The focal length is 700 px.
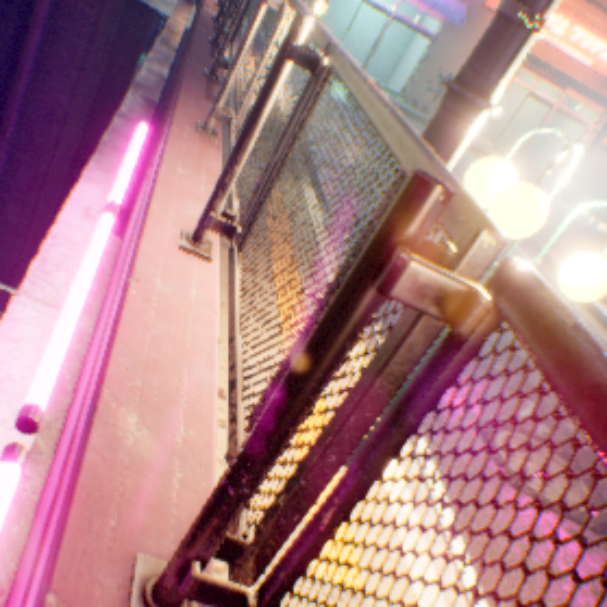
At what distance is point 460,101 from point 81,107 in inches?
350

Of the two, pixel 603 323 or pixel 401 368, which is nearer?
pixel 401 368

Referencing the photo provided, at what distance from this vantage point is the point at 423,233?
1343 millimetres

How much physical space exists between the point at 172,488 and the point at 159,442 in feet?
0.71

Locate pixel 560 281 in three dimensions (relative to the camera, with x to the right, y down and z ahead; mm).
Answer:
(1459, -92, 4288)

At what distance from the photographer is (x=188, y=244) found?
3.92 m

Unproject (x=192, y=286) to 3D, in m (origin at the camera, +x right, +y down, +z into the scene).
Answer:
(-0.59, -0.07, 3.58)

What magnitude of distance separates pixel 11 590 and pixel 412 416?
1.99 meters

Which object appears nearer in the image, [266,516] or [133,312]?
[266,516]

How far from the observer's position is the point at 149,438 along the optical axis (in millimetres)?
2377

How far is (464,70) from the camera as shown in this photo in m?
3.29

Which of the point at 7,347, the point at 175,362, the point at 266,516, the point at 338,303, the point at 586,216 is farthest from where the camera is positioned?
the point at 586,216

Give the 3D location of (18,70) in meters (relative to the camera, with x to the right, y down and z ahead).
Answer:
(-3.38, -2.68, 8.20)

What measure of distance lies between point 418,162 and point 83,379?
86.3 inches

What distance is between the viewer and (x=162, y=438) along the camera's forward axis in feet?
7.92

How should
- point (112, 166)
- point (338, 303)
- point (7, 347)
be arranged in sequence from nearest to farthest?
point (338, 303) → point (7, 347) → point (112, 166)

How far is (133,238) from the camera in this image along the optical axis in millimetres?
4112

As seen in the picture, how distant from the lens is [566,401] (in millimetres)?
1025

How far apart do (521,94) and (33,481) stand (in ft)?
107

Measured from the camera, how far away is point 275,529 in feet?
5.92

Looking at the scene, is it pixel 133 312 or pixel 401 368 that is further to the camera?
pixel 133 312

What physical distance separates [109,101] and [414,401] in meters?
23.8

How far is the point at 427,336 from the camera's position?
157 centimetres
